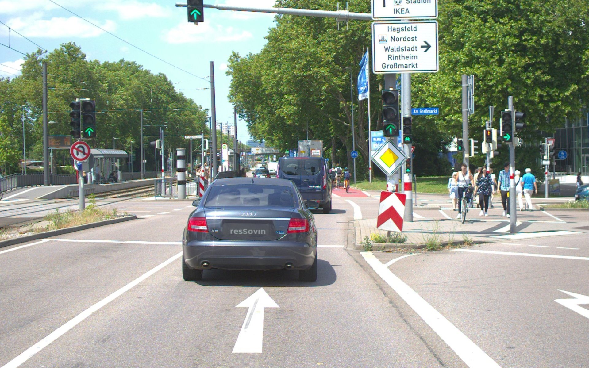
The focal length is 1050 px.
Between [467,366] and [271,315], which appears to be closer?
[467,366]

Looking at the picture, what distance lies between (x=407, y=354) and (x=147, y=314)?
131 inches

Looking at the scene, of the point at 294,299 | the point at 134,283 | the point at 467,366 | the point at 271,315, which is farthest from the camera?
the point at 134,283

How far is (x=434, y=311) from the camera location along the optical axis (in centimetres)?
1138

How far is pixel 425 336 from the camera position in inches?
382

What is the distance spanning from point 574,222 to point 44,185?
40734 mm

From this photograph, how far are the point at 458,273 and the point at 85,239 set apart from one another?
8687mm

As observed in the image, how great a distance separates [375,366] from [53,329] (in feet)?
11.0

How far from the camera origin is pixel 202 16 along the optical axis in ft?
82.3

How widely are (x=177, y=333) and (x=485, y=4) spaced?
59.4 metres

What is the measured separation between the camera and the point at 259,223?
1320 centimetres

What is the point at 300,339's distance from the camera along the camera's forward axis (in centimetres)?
948

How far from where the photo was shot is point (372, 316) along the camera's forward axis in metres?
11.0

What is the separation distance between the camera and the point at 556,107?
213 ft

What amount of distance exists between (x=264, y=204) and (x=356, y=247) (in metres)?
7.29

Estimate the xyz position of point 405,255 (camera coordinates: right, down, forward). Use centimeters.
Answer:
(212, 141, 1977)

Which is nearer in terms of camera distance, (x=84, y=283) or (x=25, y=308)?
(x=25, y=308)

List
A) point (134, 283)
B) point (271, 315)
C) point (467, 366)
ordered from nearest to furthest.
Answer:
point (467, 366), point (271, 315), point (134, 283)

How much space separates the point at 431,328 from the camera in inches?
397

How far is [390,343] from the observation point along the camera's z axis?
9.28 meters

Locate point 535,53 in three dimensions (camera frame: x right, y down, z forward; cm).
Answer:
(1504, -778, 6509)

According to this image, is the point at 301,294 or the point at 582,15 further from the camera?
the point at 582,15

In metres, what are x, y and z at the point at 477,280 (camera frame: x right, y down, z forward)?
(2.66, 1.43, 15.11)
